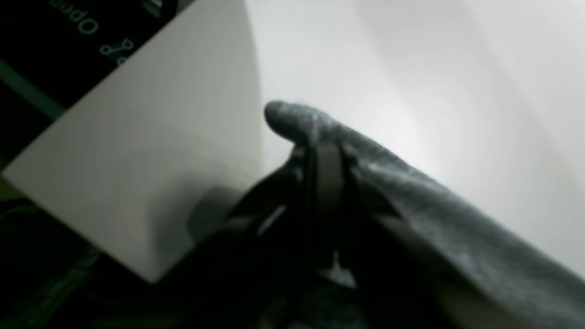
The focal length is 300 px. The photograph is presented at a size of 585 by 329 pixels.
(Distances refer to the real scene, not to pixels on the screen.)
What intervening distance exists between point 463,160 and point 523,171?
0.050 meters

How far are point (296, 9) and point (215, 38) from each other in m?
0.067

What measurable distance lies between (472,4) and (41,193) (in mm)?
348

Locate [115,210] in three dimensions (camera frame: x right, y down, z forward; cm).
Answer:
(-10.3, 2.7, 18.0)

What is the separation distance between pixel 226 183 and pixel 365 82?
0.124 metres

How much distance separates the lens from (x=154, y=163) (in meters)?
0.191

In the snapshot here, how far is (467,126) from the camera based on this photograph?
8.57 inches

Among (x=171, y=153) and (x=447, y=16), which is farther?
(x=447, y=16)

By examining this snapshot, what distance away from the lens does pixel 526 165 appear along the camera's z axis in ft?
0.700

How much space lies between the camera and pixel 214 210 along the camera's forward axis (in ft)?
0.602

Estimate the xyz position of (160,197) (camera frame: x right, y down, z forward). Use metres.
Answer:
(-0.078, 0.020, 0.184)

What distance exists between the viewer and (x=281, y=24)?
0.231 meters

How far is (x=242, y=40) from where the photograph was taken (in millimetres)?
224

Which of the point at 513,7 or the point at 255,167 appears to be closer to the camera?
the point at 255,167

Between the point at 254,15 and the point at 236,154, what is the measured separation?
0.112 meters

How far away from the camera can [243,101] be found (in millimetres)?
209

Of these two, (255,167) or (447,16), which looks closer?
(255,167)

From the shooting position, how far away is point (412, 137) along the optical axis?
21.0cm

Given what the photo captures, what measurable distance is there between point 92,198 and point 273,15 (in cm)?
17.6

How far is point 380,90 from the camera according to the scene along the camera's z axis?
8.64 inches

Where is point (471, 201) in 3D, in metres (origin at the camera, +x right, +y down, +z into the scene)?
(0.128, 0.026, 0.201)
